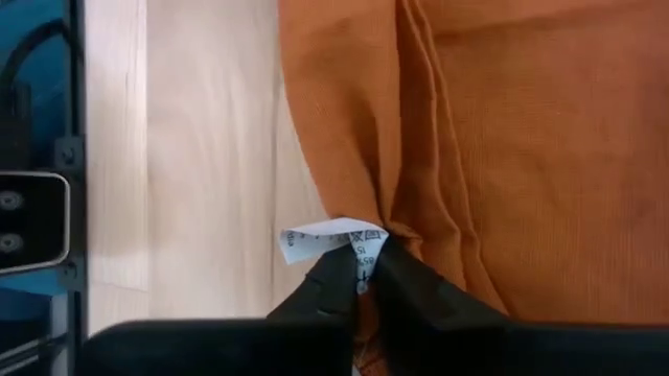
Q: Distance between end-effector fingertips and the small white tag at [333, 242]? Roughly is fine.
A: I'd put it at 2 cm.
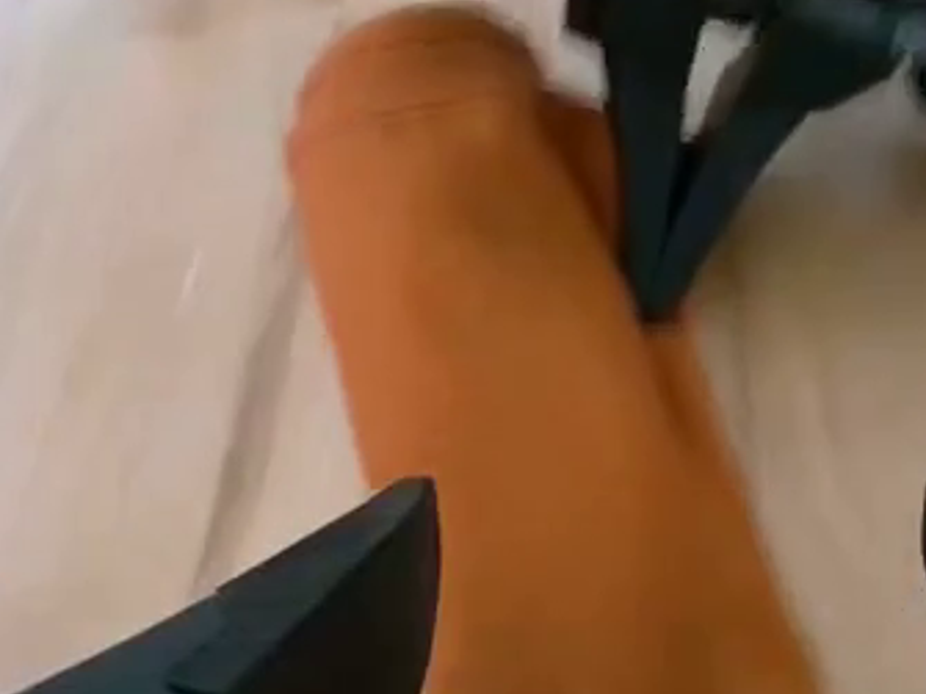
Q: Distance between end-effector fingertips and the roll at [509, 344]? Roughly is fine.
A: I'd put it at 9 cm.
